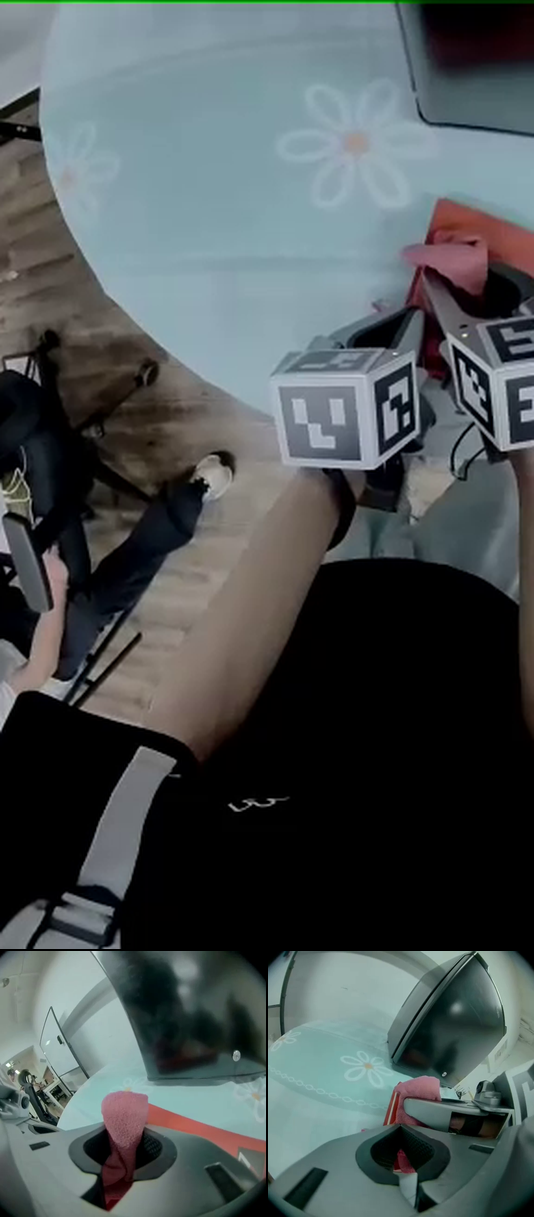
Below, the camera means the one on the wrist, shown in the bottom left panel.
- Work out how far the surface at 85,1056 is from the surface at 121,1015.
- 82 centimeters
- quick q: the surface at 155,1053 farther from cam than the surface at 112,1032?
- No
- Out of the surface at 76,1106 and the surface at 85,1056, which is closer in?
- The surface at 76,1106
